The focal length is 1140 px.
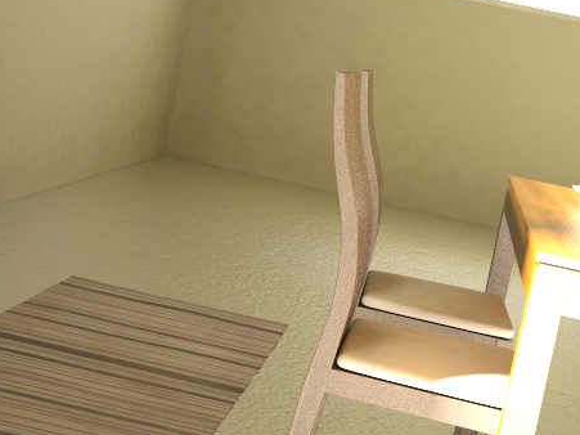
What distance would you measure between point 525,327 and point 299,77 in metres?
6.19

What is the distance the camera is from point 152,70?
744cm

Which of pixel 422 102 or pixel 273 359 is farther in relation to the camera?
pixel 422 102

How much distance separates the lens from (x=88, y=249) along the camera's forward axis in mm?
4926

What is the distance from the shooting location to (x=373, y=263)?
5859 millimetres

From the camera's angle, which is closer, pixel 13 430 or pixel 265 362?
pixel 13 430

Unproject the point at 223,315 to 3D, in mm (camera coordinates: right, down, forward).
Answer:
(-241, 356, 4259)

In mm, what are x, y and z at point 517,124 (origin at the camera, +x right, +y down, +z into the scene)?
(1593, -648, 7876)

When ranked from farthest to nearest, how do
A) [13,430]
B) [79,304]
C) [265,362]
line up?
[79,304] > [265,362] > [13,430]

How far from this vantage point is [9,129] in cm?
534

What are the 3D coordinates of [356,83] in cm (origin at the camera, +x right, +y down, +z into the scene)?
(15, -29, 247)

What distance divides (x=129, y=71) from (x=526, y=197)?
4485mm

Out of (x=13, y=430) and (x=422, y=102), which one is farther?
(x=422, y=102)

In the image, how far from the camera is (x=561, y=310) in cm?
200

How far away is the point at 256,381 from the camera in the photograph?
3593 mm

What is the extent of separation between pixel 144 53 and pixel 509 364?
16.8 feet

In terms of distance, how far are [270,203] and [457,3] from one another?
6.70ft

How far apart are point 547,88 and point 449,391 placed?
5.89 meters

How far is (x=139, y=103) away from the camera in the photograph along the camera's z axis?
7336mm

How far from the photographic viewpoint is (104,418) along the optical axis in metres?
3.04

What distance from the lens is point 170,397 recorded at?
10.8 ft

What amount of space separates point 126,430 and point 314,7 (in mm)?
5426

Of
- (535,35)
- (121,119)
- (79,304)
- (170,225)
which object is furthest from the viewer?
(535,35)
